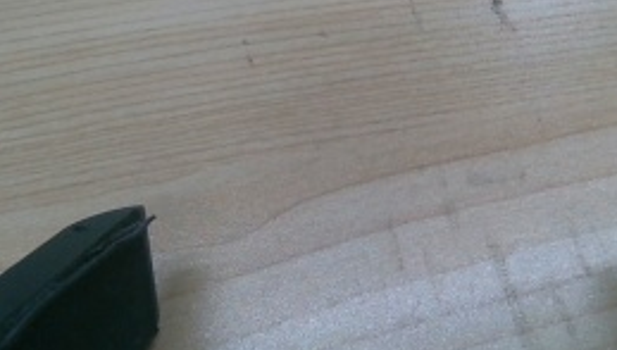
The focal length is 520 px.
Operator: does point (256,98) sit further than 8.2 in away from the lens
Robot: No
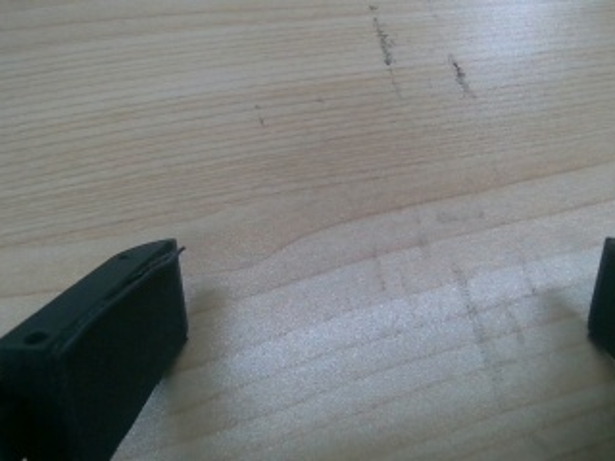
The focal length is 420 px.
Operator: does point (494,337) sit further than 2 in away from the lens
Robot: Yes
